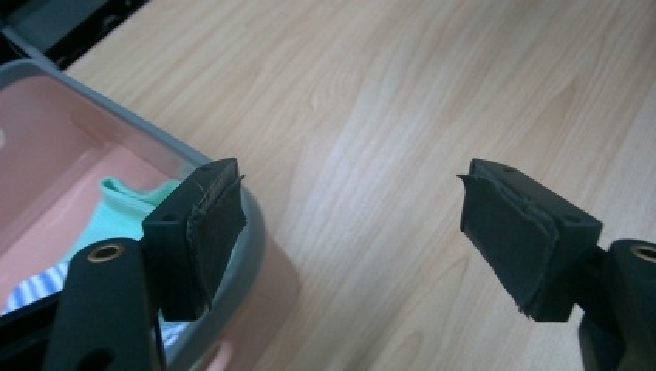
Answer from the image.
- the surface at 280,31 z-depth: 13 inches
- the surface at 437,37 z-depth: 11 inches
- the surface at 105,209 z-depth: 9 inches
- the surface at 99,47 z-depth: 16 inches
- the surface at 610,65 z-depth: 9 inches
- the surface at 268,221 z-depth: 9 inches
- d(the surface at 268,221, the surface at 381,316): 4 inches
